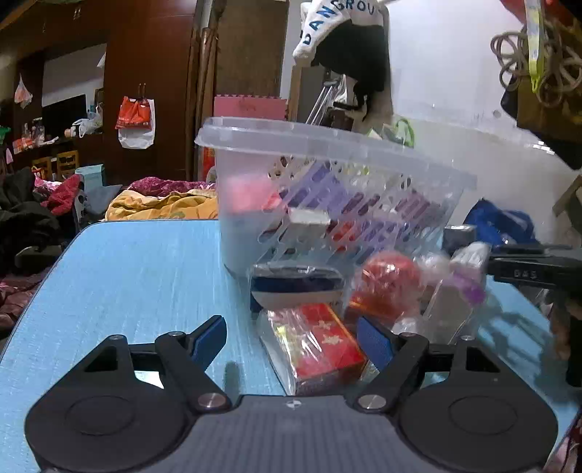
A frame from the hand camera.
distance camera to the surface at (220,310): 8 inches
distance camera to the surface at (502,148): 23 inches
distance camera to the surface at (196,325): 7 inches
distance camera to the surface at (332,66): 39 inches
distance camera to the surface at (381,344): 4 inches
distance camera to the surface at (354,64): 40 inches
